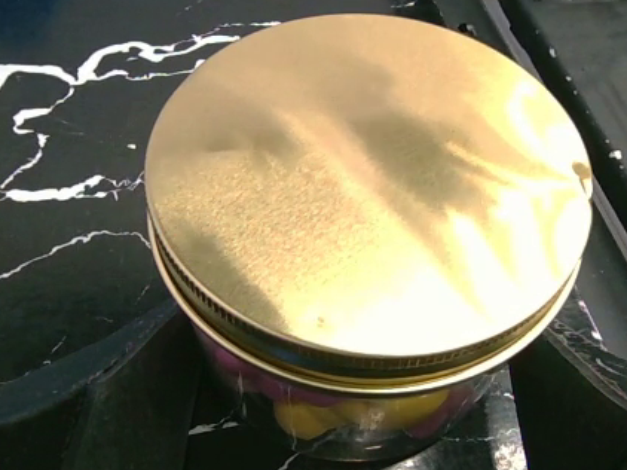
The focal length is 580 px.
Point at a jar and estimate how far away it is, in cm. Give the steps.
Location: (369, 188)
Edge pixels: (204, 63), (503, 363)
Apparent span = sqrt((503 - 204)^2 + (363 - 63)^2) = 424 px
Actual span: about 8.0 cm
Distance from the camera = focal length * actual span / apparent span = 580 * 8.0 / 424 = 10.9 cm
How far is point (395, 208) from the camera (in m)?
0.098
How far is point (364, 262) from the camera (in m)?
0.092
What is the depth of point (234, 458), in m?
0.138
